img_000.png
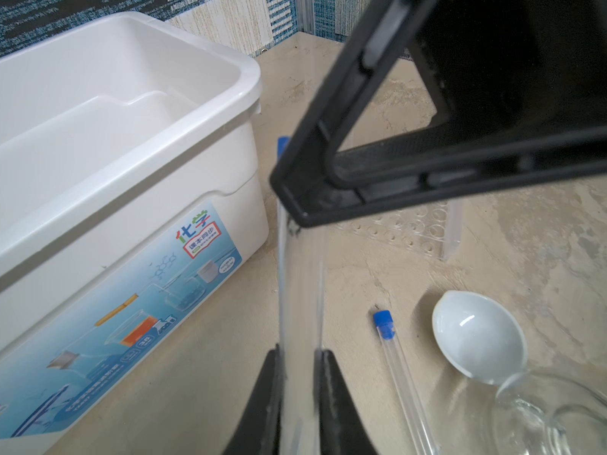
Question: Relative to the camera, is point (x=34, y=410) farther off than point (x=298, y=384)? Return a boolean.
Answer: true

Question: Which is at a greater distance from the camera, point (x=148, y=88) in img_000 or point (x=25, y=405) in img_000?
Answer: point (x=148, y=88) in img_000

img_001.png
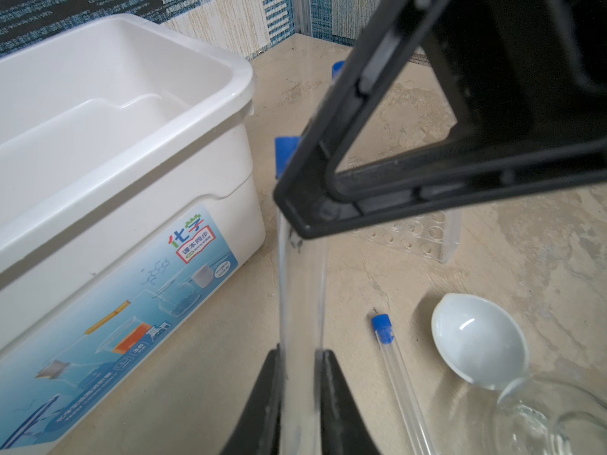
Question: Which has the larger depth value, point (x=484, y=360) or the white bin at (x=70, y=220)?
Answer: point (x=484, y=360)

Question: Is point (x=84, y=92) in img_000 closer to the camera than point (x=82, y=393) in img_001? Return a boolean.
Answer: false

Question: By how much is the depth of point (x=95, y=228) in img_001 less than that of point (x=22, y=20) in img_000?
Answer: 198 mm

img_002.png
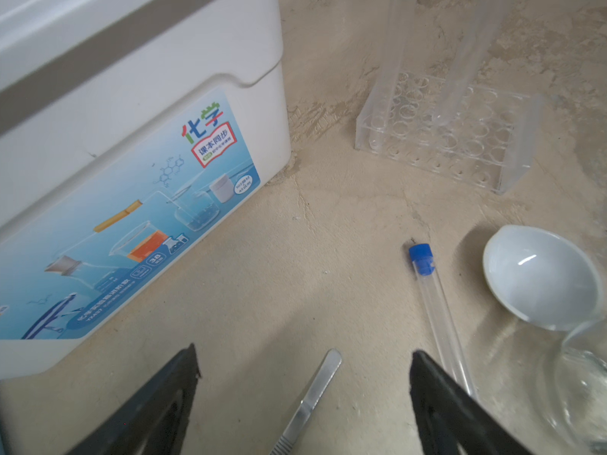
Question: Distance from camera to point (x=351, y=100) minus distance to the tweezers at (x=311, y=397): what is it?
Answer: ~105 mm

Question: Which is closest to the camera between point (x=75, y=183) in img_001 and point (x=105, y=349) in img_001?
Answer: point (x=75, y=183) in img_001

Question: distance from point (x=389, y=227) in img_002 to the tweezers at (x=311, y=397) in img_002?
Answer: ~134 mm

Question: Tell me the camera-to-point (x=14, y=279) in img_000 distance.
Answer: ~115 mm

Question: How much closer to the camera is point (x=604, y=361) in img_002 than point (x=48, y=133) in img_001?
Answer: 88 mm

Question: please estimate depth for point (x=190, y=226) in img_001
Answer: ~181 mm

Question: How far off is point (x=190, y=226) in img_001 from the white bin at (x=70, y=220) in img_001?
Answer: ~74 mm

